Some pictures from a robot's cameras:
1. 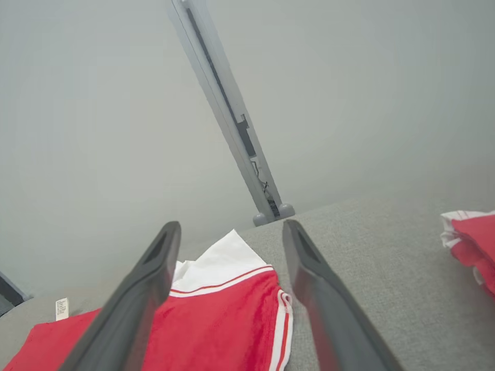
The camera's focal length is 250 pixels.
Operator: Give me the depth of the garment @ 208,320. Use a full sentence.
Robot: From the viewpoint of this photo, the garment @ 208,320 is 25.3 cm away.
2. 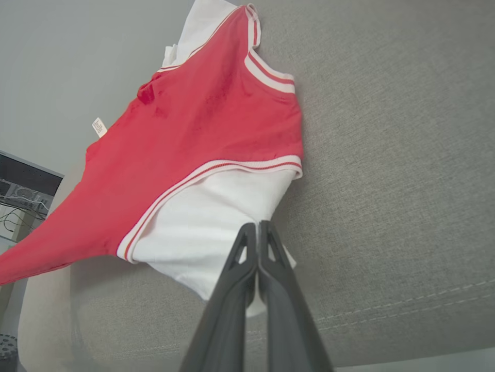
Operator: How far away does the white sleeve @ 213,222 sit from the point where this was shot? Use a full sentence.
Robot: The camera depth at the white sleeve @ 213,222 is 16.7 cm.
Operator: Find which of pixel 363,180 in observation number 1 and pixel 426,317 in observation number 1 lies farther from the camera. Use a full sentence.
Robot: Of pixel 363,180 in observation number 1 and pixel 426,317 in observation number 1, the one farther from the camera is pixel 363,180 in observation number 1.
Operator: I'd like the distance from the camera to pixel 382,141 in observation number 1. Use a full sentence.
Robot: From the lens, pixel 382,141 in observation number 1 is about 62.4 cm away.
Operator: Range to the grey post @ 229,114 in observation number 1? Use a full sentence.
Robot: The camera is separated from the grey post @ 229,114 in observation number 1 by 63.0 cm.
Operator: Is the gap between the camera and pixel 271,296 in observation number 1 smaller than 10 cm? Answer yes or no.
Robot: No.
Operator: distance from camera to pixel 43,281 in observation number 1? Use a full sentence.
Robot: The camera sees pixel 43,281 in observation number 1 at a depth of 85.7 cm.
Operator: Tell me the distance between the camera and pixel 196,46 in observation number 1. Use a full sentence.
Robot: Pixel 196,46 in observation number 1 sits 57.5 cm from the camera.
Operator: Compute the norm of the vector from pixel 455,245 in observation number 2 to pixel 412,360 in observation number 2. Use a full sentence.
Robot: The direct distance between pixel 455,245 in observation number 2 and pixel 412,360 in observation number 2 works out to 6.8 cm.
